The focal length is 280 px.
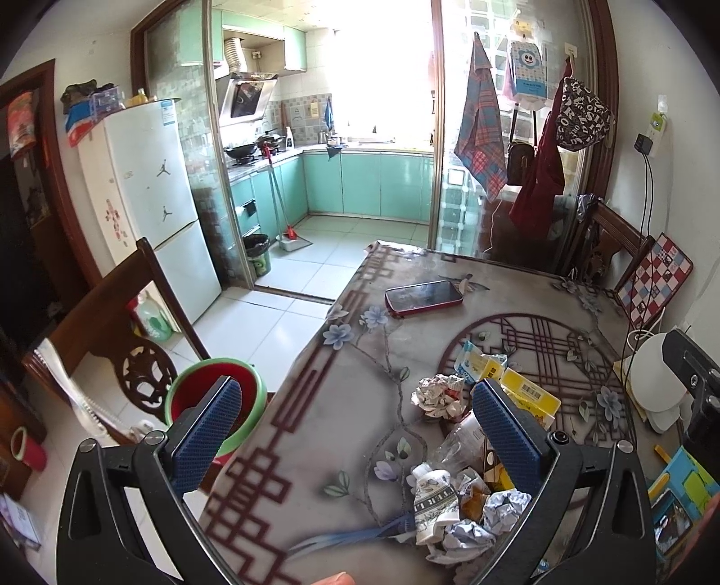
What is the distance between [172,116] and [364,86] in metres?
2.16

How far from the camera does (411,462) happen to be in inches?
12.88

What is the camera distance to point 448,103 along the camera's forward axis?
87.9 centimetres

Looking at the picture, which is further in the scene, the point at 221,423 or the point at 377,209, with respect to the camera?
the point at 377,209

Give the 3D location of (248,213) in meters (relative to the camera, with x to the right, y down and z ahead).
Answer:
(-0.869, -0.673, 2.064)

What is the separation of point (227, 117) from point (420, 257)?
2.37 m

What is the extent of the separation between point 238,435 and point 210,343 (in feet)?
4.27

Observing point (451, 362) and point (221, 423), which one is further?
point (451, 362)

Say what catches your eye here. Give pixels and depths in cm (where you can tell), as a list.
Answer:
- bright kitchen window [383, 68]
- red-and-green basin [192, 387]: 55.7 cm

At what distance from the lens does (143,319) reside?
144.0 centimetres

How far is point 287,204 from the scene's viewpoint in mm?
2556

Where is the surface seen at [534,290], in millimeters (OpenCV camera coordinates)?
(467, -14, 614)

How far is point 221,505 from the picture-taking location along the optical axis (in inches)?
10.54

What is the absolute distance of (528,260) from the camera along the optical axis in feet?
3.71

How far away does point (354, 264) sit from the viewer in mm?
2138

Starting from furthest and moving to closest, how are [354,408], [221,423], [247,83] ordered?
[247,83] → [354,408] → [221,423]

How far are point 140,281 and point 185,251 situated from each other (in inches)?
47.08

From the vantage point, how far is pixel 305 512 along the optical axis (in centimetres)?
27.3
